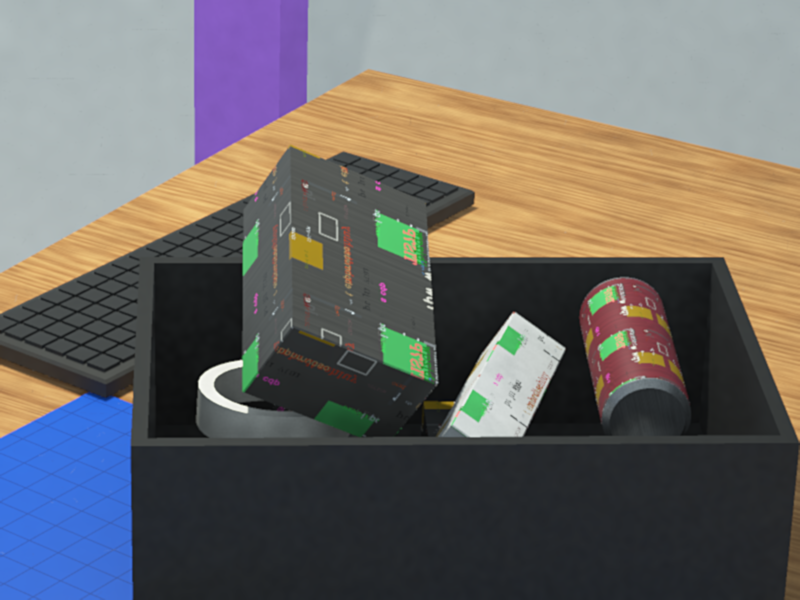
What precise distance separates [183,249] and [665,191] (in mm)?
416

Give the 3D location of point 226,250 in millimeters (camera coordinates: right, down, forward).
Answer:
(-128, -37, 2088)

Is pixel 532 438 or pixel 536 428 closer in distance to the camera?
pixel 532 438

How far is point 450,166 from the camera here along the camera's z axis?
2.301 meters

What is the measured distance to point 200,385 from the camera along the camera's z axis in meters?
1.701

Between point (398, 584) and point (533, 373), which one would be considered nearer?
point (398, 584)

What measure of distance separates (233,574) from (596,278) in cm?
35.3

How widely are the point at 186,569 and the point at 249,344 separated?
0.458 ft

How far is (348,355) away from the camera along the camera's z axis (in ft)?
5.344

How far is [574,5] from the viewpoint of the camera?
4.859m

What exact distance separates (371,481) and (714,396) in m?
0.317

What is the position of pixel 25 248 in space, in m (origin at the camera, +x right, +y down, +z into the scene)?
(-0.512, -0.070, 3.866)

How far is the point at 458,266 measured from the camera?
5.998 feet

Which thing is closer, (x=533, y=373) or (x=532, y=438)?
(x=532, y=438)

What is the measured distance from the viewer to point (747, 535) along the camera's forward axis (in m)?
1.636

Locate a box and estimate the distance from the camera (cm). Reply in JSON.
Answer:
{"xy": [505, 384], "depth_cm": 172.0}

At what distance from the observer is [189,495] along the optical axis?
5.255 ft

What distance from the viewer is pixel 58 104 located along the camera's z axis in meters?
4.363
